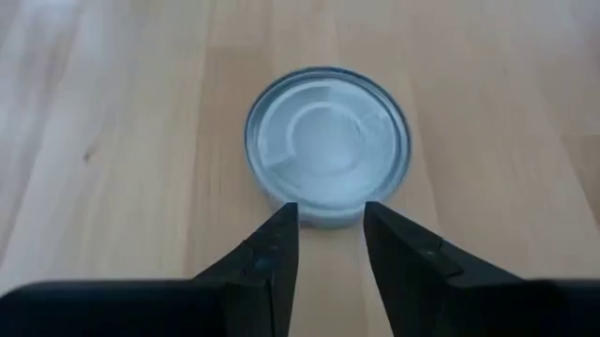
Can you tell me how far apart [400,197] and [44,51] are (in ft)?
0.85

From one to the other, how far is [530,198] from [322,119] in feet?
0.46

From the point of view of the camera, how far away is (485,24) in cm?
23.9

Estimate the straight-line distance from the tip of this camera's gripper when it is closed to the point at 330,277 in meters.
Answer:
0.07

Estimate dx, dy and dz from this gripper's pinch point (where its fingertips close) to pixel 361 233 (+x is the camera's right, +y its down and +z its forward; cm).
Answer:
(2.5, 1.8, 6.7)

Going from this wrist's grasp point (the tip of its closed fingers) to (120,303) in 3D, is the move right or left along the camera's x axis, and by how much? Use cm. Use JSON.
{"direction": "left", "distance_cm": 3.2}

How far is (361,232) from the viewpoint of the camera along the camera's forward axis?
176 mm

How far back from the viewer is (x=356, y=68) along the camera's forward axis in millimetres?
218

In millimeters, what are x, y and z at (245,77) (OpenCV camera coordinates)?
(-38, -63, 211)

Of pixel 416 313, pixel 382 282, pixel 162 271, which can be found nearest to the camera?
pixel 416 313

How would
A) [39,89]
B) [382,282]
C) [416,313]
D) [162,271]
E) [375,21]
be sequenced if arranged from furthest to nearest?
[375,21] → [39,89] → [162,271] → [382,282] → [416,313]

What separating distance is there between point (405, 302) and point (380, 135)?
0.324ft

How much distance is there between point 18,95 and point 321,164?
0.20 m

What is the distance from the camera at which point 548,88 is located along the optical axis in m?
0.22

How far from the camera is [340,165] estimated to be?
15.2 centimetres

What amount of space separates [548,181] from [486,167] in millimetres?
40

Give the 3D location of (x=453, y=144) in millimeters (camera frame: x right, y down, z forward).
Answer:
(100, -16, 199)

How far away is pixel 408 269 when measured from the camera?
2.80 inches

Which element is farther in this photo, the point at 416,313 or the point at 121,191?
the point at 121,191

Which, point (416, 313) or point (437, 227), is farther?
point (437, 227)

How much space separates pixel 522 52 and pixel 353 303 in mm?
223

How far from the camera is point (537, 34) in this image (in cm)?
23.7

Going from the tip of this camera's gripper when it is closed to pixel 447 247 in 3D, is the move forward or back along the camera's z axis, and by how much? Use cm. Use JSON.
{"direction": "back", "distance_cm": 3.9}

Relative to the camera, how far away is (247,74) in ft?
0.69

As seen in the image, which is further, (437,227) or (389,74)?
(389,74)

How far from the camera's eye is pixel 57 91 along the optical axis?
0.20 meters

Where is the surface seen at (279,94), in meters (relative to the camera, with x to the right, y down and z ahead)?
(-0.010, -0.038, 0.156)
